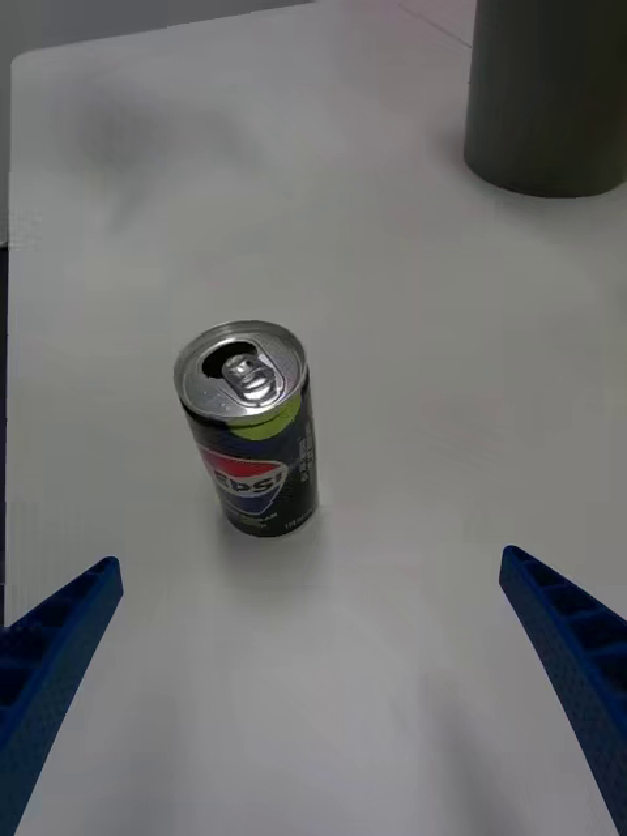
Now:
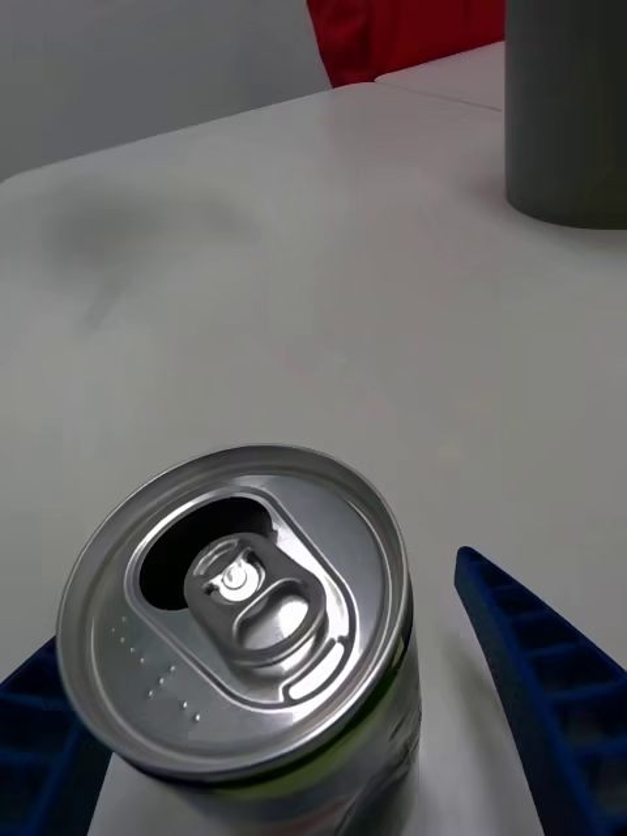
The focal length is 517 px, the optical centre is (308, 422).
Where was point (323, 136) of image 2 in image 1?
[324, 62]
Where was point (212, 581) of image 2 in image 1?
[232, 369]
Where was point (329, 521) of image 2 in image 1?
[280, 352]
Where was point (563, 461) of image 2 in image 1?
[439, 361]
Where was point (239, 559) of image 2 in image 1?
[243, 362]
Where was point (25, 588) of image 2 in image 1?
[96, 405]
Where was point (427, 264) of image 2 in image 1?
[388, 208]
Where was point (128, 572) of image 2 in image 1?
[198, 365]
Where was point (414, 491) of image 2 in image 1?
[344, 370]
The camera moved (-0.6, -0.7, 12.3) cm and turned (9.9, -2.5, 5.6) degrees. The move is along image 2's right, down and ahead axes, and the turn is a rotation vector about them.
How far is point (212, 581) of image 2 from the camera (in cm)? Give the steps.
Match in image 1: (232, 369)
Lens distortion: small
Corrected for the turn = (232, 369) rotated by (-9.9, 2.5, -5.6) degrees = (255, 465)
Shift in y = 465 − 581 = -116 px
Pixels from centre = 465 − 422 = 43 px
Depth = (focal length × move down − pixels from centre × move ahead) / shift = (517 × (-0.7) − 43 × 12.3) / (-116) = (-361.9 − 528.9) / (-116) = -890.8 / (-116) = 7.7 cm
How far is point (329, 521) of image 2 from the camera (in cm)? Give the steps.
Match in image 1: (280, 352)
Lens distortion: small
Corrected for the turn = (280, 352) rotated by (-9.9, 2.5, -5.6) degrees = (300, 444)
Shift in y = 444 − 521 = -77 px
Pixels from centre = 444 − 422 = 22 px
Depth = (focal length × move down − pixels from centre × move ahead) / shift = (517 × (-0.7) − 22 × 12.3) / (-77) = (-361.9 − 270.6) / (-77) = -632.5 / (-77) = 8.2 cm
